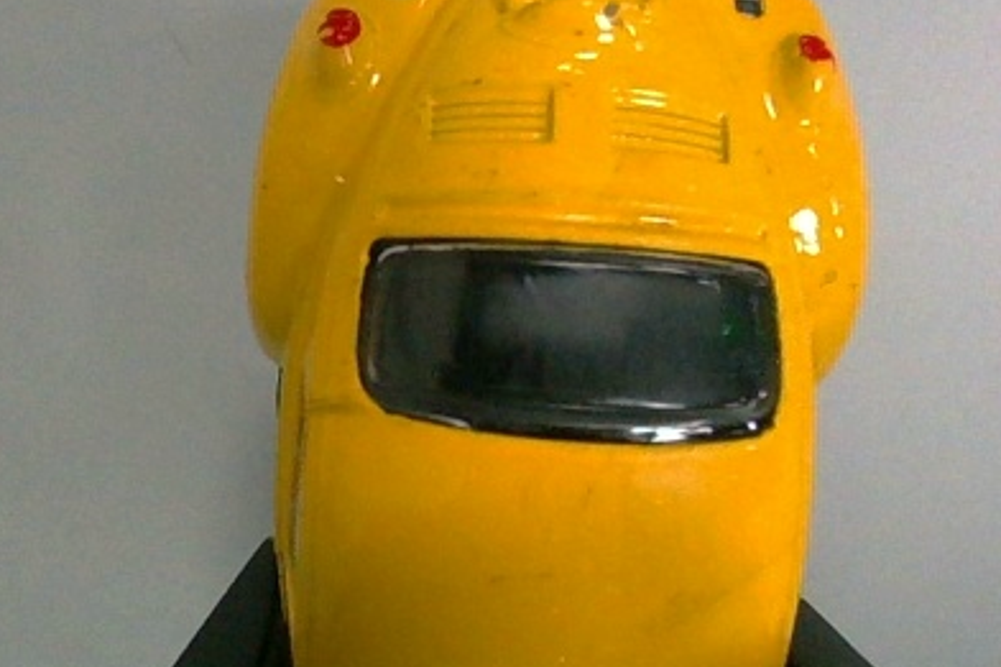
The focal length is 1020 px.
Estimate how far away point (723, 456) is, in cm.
6.8
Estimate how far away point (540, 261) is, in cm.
6.7
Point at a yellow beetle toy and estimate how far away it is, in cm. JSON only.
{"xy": [557, 443], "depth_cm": 6.6}
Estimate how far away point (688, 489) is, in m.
0.067
